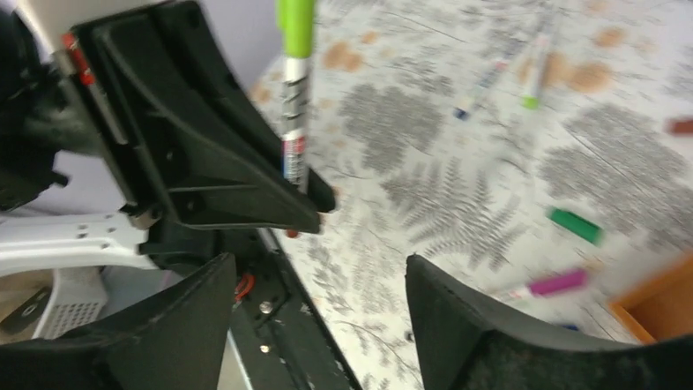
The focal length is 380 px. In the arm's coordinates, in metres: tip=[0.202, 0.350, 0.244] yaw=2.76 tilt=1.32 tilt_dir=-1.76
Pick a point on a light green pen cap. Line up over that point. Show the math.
Light green pen cap: at (295, 26)
Spot straight below the gripper: (492, 316)
Error right in the picture ≈ 0.022 m (measured parallel to the ground, though from here the point appears left of the landing spot)
Error up in the picture ≈ 0.070 m
Picture right, in the arm's axes = (cos(yaw), sin(yaw)) = (cos(2.76), sin(2.76)) = (-0.928, 0.372)
Picture up, in the arm's axes = (-sin(yaw), cos(yaw)) = (-0.372, -0.928)
Move = error right × picture right + error up × picture up = 0.022 × (-0.928, 0.372) + 0.070 × (-0.372, -0.928) = (-0.046, -0.057) m
Goal = tip + move = (0.202, 0.350) + (-0.046, -0.057) = (0.156, 0.293) m
Distance to move = √((-0.046)² + (-0.057)²) = 0.073 m
Lined up before moving (within 0.02 m)? 0.073 ≥ 0.02, so no
